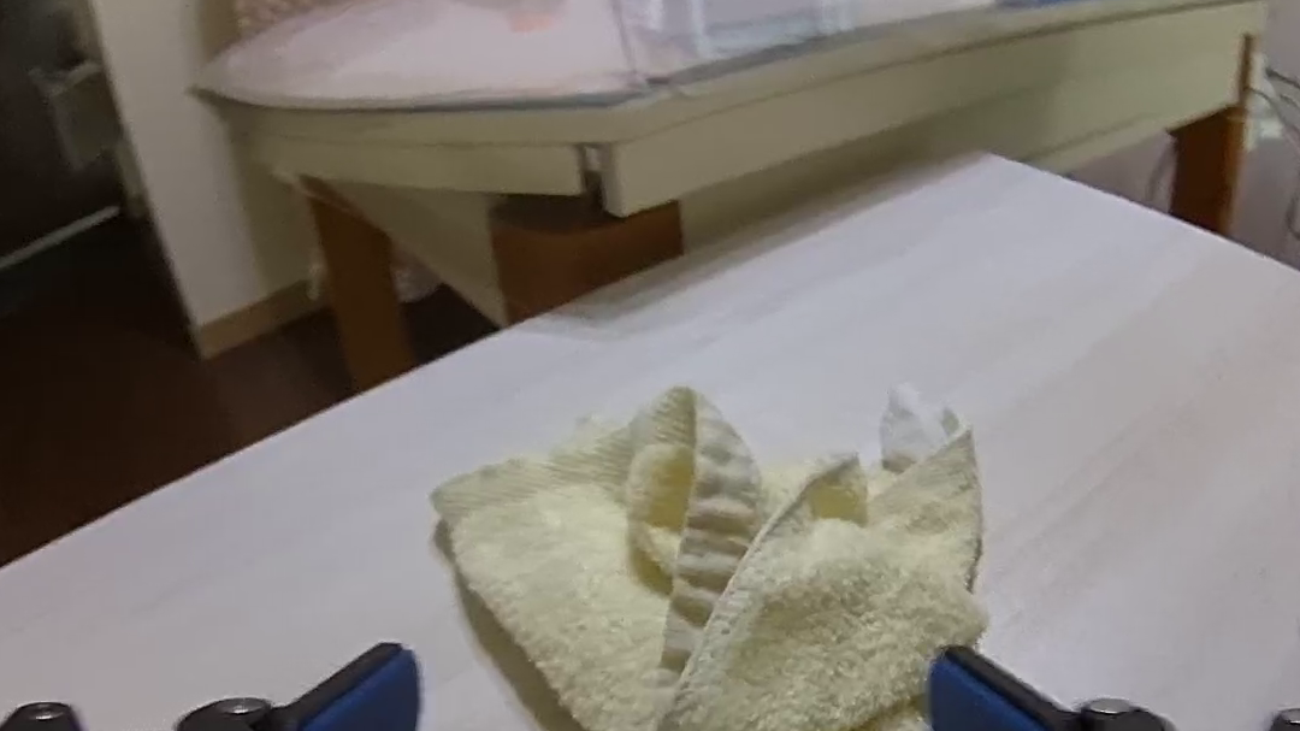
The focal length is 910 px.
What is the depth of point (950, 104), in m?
0.538
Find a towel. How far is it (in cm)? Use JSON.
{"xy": [737, 623], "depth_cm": 18.6}
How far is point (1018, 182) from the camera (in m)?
0.484
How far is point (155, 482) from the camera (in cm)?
143.7
